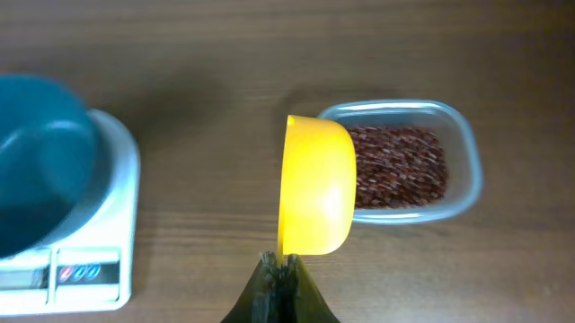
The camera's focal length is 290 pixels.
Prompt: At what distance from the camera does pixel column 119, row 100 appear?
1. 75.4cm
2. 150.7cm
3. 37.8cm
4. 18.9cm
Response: 3. 37.8cm

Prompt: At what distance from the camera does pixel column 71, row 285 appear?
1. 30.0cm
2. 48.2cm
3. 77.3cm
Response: 1. 30.0cm

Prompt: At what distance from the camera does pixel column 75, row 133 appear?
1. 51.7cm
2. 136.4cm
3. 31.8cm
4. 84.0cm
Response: 3. 31.8cm

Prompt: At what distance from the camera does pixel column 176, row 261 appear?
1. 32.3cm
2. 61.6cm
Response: 1. 32.3cm

